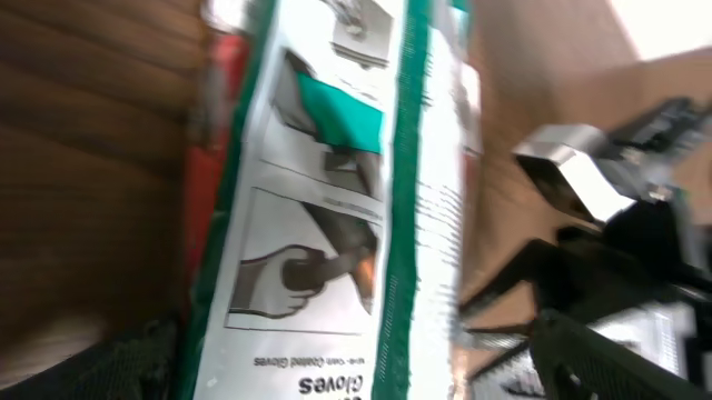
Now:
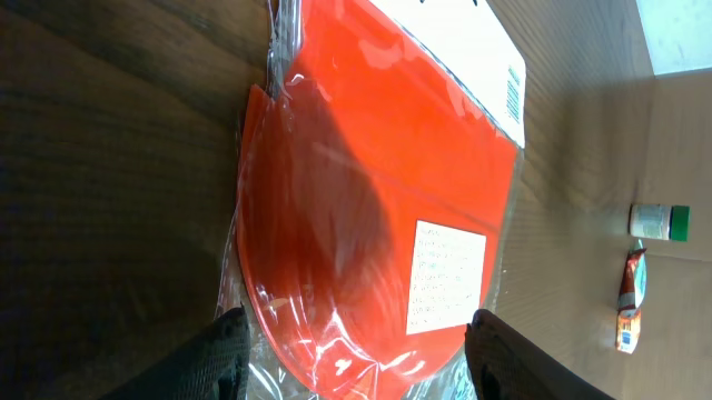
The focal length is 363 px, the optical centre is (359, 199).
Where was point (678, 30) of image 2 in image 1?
[653, 18]
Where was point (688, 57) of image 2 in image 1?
[668, 42]
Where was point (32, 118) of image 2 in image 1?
[28, 204]
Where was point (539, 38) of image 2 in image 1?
[495, 52]
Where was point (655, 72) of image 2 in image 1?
[643, 58]
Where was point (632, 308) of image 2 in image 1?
hidden
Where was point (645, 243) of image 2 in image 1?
hidden
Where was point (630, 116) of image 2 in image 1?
[614, 106]
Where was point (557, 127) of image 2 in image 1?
[527, 131]
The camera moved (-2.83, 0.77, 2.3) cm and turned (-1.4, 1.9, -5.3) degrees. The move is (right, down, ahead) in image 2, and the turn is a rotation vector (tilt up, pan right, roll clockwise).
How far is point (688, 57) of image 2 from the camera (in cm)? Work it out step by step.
Match in image 1: (668, 42)
Lens distortion: small
With the camera's turn undone = (668, 42) rotated by (1.4, -1.9, 5.3) degrees = (664, 64)
Shift in x = 664 - 688 = -24 px
Pixels from centre = 664 - 359 = 305 px
Depth = (focal length * move right - pixels from centre * move ahead) / shift = (363 * (-2.83) - 305 * 2.3) / (-24) = (-1027.29 - 701.5) / (-24) = -1728.79 / (-24) = 72.0 cm
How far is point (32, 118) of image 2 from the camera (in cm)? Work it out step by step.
Match in image 1: (28, 204)
Lens distortion: small
With the camera's turn undone = (28, 204) rotated by (1.4, -1.9, 5.3) degrees = (6, 163)
Shift in y = 163 - 118 = 45 px
Pixels from centre = 163 - 199 = -36 px
Depth = (focal length * move down - pixels from centre * move ahead) / shift = (363 * 0.77 - (-36) * 2.3) / 45 = (279.51 - (-82.8)) / 45 = 362.31 / 45 = 8.1 cm
